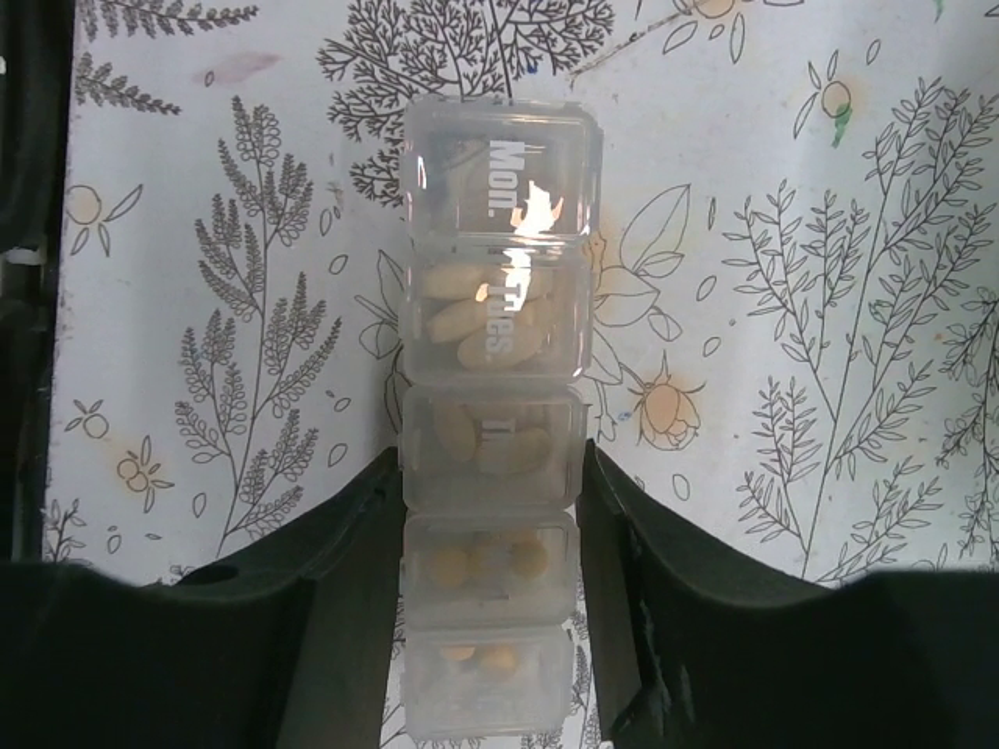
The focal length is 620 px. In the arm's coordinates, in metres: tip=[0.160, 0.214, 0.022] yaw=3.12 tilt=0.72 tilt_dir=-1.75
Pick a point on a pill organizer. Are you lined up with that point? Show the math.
Pill organizer: at (473, 682)
Where the gripper would land if lowered straight down: (494, 460)
Error right in the image ≈ -0.006 m
Error up in the image ≈ -0.052 m
Image right, in the arm's axes = (cos(yaw), sin(yaw)) = (cos(3.12), sin(3.12)) = (-1.000, 0.022)
Image up, in the arm's axes = (-sin(yaw), cos(yaw)) = (-0.022, -1.000)
Move = error right · image right + error up · image up = -0.006 · (-1.000, 0.022) + (-0.052) · (-0.022, -1.000) = (0.007, 0.052) m
Target = tip + move = (0.160, 0.214) + (0.007, 0.052) = (0.167, 0.266) m
Distance to move = √(0.007² + 0.052²) = 0.052 m
Lined up (within 0.02 m)? 0.052 ≥ 0.02, so no
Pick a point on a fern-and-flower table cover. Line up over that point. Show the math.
Fern-and-flower table cover: at (792, 378)
Where the gripper would land if lowered straight down: (494, 460)
Error right in the image ≈ 0.084 m
Error up in the image ≈ 0.017 m
Image right, in the arm's axes = (cos(yaw), sin(yaw)) = (cos(3.12), sin(3.12)) = (-1.000, 0.022)
Image up, in the arm's axes = (-sin(yaw), cos(yaw)) = (-0.022, -1.000)
Move = error right · image right + error up · image up = 0.084 · (-1.000, 0.022) + 0.017 · (-0.022, -1.000) = (-0.084, -0.015) m
Target = tip + move = (0.160, 0.214) + (-0.084, -0.015) = (0.076, 0.199) m
Distance to move = √((-0.084)² + (-0.015)²) = 0.085 m
Lined up before moving (within 0.02 m)? 0.085 ≥ 0.02, so no
